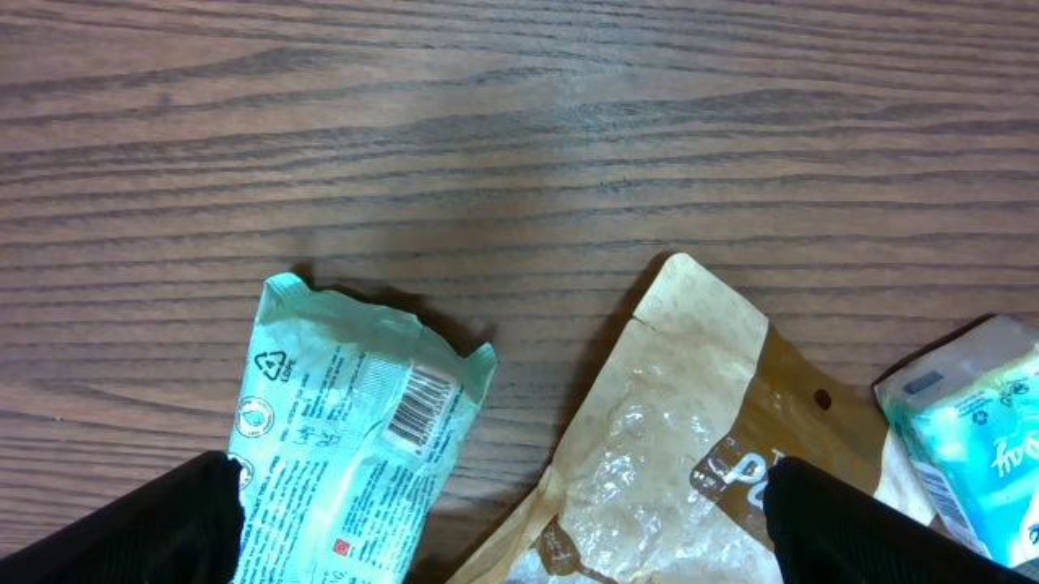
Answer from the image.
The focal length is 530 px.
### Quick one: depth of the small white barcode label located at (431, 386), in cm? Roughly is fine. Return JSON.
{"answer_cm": 17}

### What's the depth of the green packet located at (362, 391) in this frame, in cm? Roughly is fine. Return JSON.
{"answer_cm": 17}

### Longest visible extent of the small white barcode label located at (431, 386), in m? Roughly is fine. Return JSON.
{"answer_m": 0.03}

